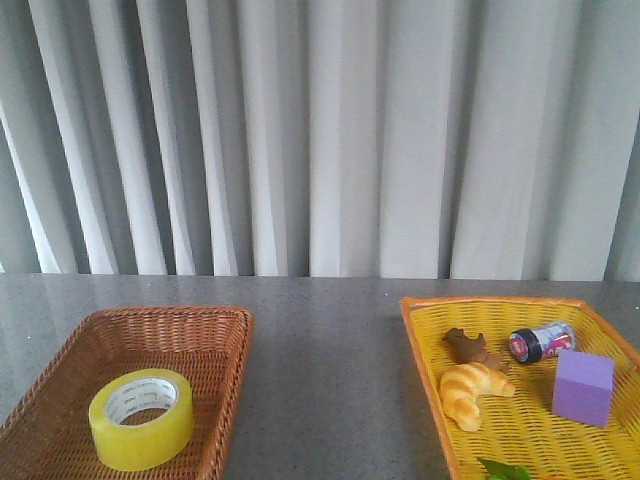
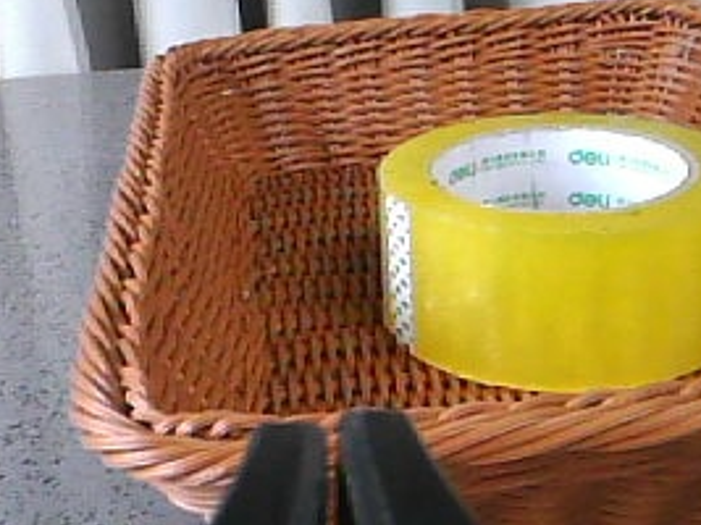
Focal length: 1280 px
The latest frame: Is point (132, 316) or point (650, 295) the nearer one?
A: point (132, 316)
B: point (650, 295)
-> A
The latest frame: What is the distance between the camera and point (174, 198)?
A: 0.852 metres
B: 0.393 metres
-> B
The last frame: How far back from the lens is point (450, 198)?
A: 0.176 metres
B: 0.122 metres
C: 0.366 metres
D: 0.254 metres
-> C
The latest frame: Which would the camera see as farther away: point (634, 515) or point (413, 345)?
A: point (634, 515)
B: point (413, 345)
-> B
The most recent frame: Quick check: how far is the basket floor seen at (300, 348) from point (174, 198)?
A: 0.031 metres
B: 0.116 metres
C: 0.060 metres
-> C
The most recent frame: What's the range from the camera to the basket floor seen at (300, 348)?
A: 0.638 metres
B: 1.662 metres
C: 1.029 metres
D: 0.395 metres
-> D
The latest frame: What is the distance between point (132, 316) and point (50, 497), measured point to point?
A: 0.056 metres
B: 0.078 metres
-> B
